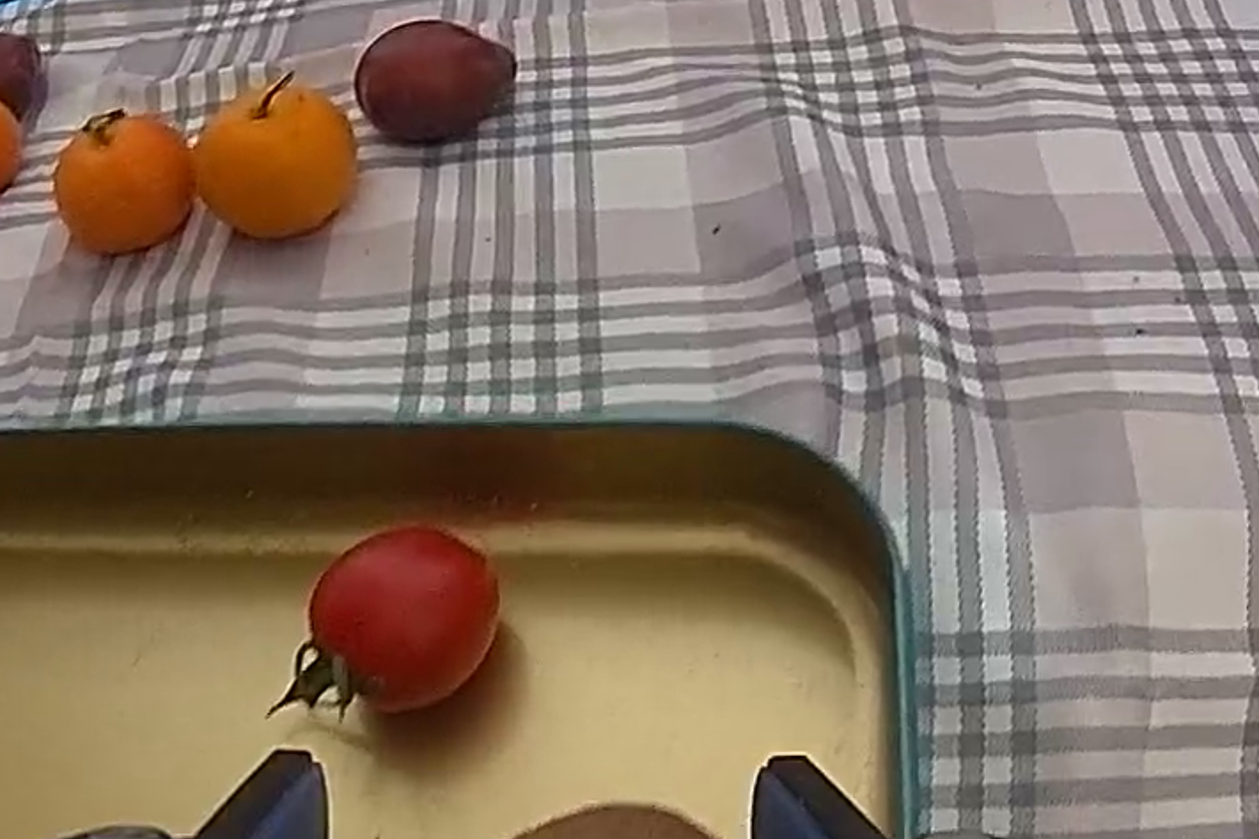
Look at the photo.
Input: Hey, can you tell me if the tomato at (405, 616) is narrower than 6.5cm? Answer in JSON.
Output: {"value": true}
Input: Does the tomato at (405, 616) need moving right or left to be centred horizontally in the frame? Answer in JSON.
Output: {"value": "right"}
